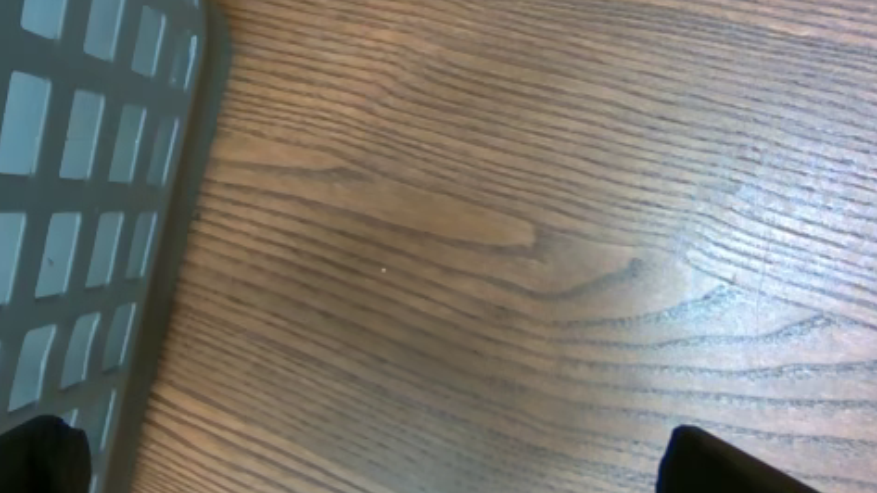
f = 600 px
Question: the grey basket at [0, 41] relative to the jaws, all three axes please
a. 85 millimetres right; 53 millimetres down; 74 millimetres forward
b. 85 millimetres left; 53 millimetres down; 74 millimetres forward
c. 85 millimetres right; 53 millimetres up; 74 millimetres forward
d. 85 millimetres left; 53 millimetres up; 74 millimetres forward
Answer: d. 85 millimetres left; 53 millimetres up; 74 millimetres forward

